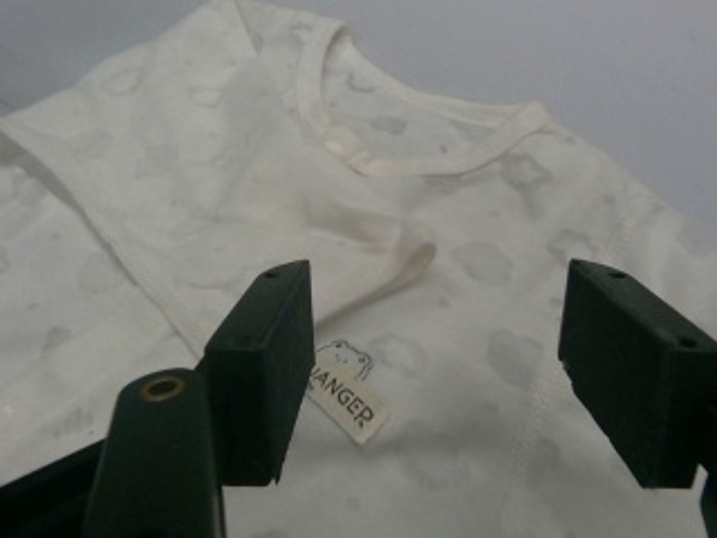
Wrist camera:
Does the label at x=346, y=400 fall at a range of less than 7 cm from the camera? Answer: No
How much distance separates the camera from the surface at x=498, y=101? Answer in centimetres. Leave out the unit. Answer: 21
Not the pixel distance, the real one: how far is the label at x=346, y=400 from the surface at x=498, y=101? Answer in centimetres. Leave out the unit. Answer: 14
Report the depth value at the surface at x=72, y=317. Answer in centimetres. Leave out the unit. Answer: 16
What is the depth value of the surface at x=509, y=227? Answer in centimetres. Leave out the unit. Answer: 16
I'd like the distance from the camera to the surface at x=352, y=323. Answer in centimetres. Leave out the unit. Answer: 15
